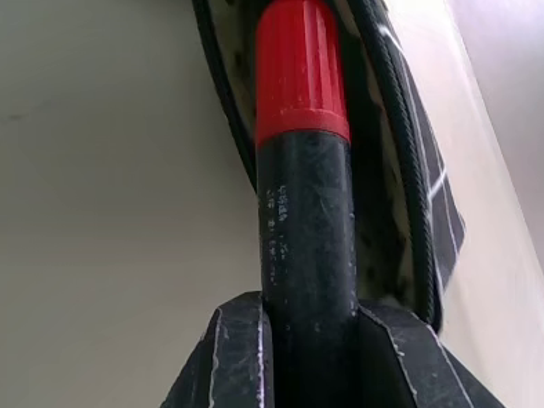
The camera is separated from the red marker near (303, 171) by 3.8 in.
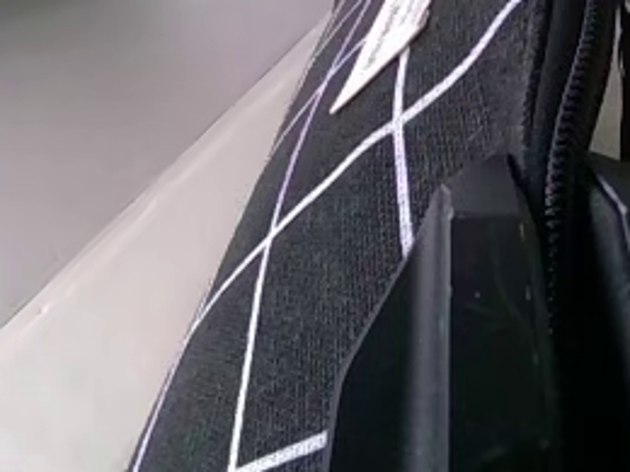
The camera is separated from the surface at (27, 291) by 9.4 in.
